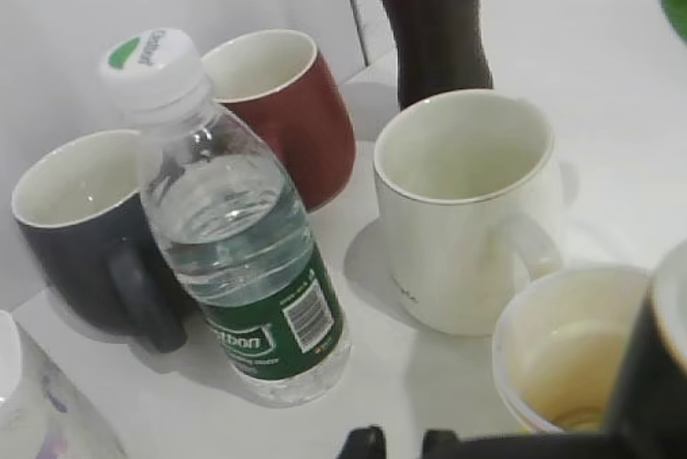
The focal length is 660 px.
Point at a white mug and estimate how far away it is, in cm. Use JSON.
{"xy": [460, 214], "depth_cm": 27.1}
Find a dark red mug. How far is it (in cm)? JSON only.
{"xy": [284, 106], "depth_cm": 36.3}
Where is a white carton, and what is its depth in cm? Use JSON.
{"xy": [15, 444], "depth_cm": 24.5}
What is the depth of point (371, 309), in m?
0.353
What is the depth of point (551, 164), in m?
0.275
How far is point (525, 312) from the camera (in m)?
0.244
